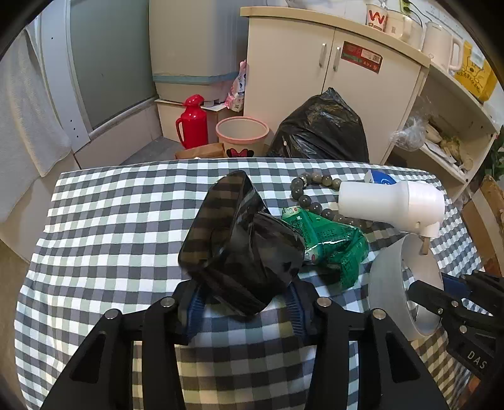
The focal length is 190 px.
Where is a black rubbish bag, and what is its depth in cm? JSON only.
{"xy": [247, 255], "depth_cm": 8.5}
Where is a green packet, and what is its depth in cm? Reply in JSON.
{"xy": [335, 245], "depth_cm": 11.4}
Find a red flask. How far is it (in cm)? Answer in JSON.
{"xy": [193, 118], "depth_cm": 73.7}
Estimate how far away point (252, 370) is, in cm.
8.5
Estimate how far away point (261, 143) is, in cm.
77.7
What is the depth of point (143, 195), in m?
0.155
